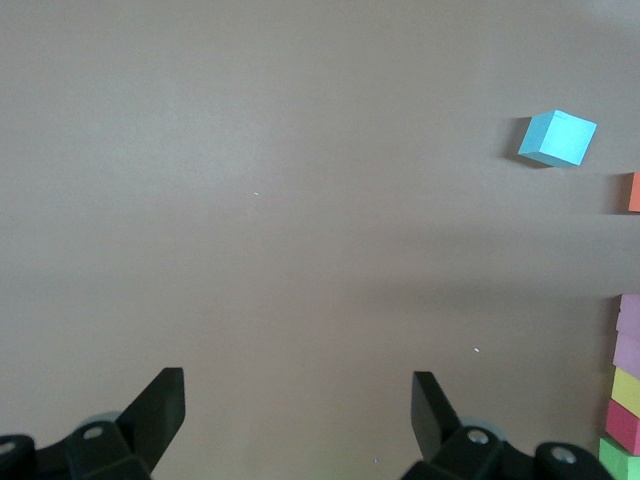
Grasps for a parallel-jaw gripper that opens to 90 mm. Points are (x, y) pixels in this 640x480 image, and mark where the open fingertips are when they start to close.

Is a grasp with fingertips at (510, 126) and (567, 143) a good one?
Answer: No

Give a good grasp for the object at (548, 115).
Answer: [[550, 108], [561, 170]]

